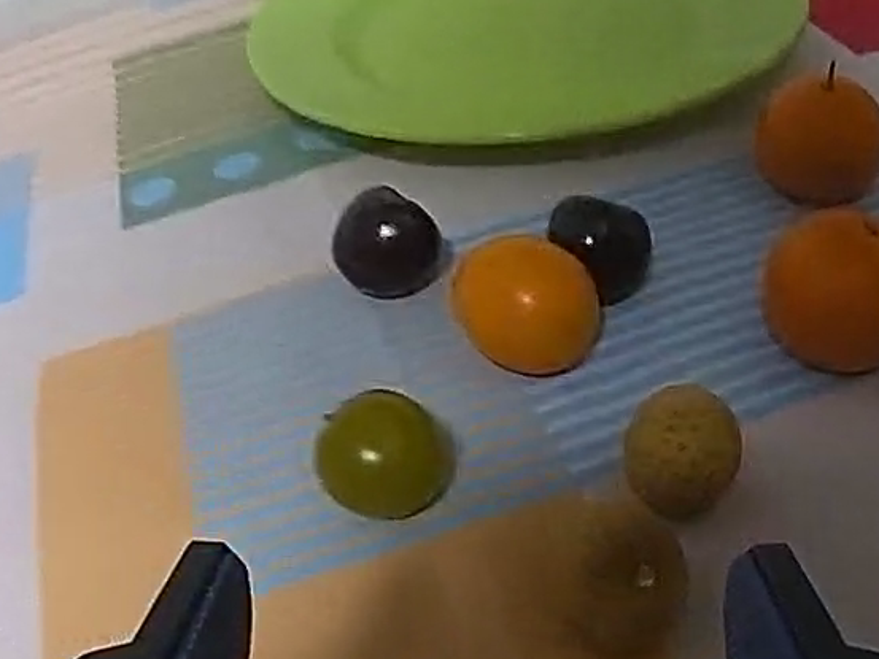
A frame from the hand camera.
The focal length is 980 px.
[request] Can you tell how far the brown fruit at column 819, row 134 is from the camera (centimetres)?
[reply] 26.3 cm.
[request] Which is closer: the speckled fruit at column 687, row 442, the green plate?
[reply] The speckled fruit.
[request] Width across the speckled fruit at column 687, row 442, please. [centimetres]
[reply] 2.5 cm.
